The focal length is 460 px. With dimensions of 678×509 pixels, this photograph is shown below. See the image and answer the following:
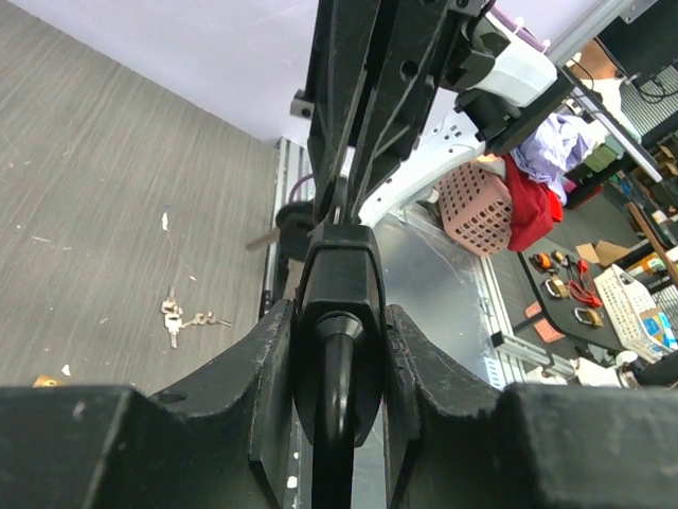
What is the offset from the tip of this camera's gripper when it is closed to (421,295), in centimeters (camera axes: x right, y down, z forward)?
(15.7, 5.8, 71.3)

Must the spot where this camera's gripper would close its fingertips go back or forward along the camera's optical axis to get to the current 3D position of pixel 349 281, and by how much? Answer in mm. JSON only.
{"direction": "back", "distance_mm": 24}

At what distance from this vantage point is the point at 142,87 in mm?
736

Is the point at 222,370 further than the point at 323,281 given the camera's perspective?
No

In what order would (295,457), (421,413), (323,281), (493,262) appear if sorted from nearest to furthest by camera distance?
(421,413), (323,281), (295,457), (493,262)

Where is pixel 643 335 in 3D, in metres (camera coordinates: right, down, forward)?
(0.923, 0.246, 1.369)

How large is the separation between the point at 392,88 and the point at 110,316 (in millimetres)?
417

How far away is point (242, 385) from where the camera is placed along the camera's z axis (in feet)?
0.26

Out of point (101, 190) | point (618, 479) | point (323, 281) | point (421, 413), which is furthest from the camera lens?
point (101, 190)

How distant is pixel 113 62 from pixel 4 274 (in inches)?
16.87

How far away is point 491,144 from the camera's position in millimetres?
568

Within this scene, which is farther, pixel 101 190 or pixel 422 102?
pixel 101 190

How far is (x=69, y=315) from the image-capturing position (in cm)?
46.8

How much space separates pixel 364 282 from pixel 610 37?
998mm

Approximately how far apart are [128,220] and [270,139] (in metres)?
0.37

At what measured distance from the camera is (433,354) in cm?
9.8

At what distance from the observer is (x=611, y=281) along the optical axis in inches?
59.11

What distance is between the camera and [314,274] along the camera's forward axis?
13.0cm

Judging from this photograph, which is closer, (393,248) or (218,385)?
(218,385)

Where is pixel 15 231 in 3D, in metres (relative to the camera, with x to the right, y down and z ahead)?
(-0.344, -0.024, 0.484)

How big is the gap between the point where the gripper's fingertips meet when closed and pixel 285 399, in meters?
0.04

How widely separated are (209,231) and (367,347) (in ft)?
1.85

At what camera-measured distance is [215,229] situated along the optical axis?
65.6 cm

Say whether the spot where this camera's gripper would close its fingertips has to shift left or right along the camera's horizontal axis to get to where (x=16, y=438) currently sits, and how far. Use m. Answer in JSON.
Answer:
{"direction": "left", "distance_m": 0.021}

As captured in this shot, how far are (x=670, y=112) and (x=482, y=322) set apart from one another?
4.84 m

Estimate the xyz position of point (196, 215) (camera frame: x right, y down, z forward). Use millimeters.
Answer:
(-202, -55, 650)

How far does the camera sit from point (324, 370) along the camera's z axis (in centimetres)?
10.5
